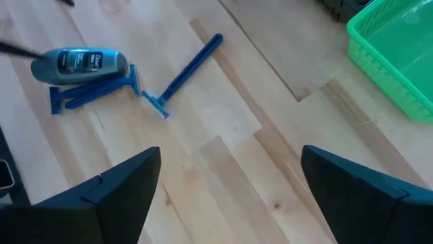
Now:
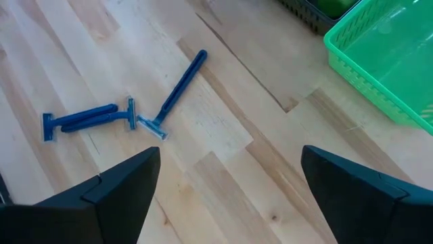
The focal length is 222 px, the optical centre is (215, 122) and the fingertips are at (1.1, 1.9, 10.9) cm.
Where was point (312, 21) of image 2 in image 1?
[335, 6]
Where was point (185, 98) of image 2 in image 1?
[194, 79]
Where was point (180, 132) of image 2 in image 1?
[187, 113]
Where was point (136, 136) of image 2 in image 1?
[140, 111]
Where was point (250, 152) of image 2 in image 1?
[258, 139]
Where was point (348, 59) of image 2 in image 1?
[371, 48]
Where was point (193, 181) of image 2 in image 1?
[197, 165]
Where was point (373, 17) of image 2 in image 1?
[402, 5]
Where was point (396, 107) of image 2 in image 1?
[417, 102]
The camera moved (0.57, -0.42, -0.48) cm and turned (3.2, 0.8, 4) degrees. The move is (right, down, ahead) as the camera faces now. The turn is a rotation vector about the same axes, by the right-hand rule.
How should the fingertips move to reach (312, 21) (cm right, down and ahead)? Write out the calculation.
Same point in image 1: (335, 6)
Lens distortion: small
Without the rotation = (335, 6) rotated by (-3.2, -0.8, -4) degrees = (320, 14)
Parallax in x = 320 − 312 = 8 px, too small to triangulate
Depth by eye ≈ 21.7 cm
Right of the camera = (x − centre x) × depth ÷ focal length = (312 − 215) × 21.7 ÷ 222 = 9.5 cm
Down from the camera = (y − centre y) × depth ÷ focal length = (21 − 122) × 21.7 ÷ 222 = -9.9 cm
From the fingertips = (right, down, depth) − fingertips = (9.5, -9.9, 21.7) − (1.1, 1.9, 10.9) = (8.4, -11.8, 10.8) cm
Would the fingertips close on that exact spot? no
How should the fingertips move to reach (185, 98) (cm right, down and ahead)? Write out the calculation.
Same point in image 1: (194, 79)
Lens distortion: small
Without the rotation = (194, 79) rotated by (-3.2, -0.8, -4) degrees = (189, 93)
Parallax in y = 93 − 98 = -5 px, too small to triangulate
Depth by eye ≈ 26.5 cm
Right of the camera = (x − centre x) × depth ÷ focal length = (185 − 215) × 26.5 ÷ 222 = -3.6 cm
Down from the camera = (y − centre y) × depth ÷ focal length = (98 − 122) × 26.5 ÷ 222 = -2.9 cm
From the fingertips = (right, down, depth) − fingertips = (-3.6, -2.9, 26.5) − (1.1, 1.9, 10.9) = (-4.7, -4.8, 15.6) cm
Would the fingertips close on that exact spot? no
